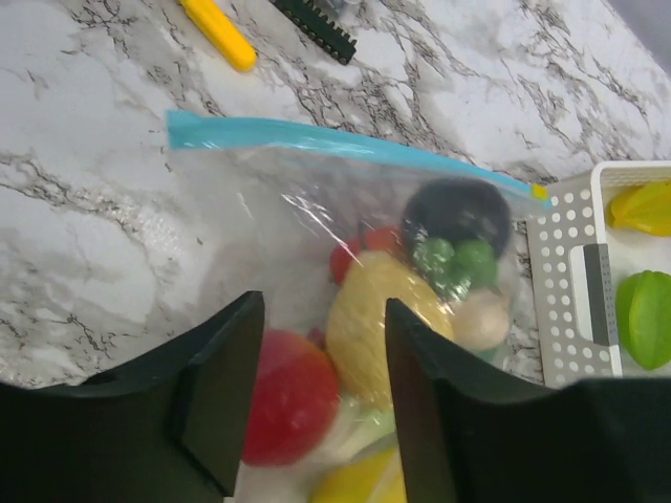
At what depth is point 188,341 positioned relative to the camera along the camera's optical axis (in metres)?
0.10

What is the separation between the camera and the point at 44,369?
9.59 inches

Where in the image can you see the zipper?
(346,141)

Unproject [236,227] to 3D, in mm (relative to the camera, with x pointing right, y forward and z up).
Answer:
(-73, 293, 20)

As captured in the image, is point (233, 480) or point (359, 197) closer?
point (233, 480)

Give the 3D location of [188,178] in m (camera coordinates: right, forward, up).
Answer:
(-0.104, 0.282, 0.054)

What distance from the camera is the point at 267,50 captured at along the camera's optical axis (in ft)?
1.02

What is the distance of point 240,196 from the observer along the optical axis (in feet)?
0.97

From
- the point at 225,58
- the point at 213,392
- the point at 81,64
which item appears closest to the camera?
the point at 213,392

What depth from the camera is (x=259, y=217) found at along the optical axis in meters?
0.30

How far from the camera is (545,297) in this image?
0.38 m

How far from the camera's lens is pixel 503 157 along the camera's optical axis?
394 millimetres

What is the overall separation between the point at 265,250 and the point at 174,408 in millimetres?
229

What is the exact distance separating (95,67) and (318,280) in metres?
0.21

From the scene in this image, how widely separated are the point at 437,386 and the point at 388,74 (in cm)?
33.1

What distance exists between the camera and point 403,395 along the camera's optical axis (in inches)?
4.21

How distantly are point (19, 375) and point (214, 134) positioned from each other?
0.627 feet

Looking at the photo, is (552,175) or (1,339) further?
(552,175)
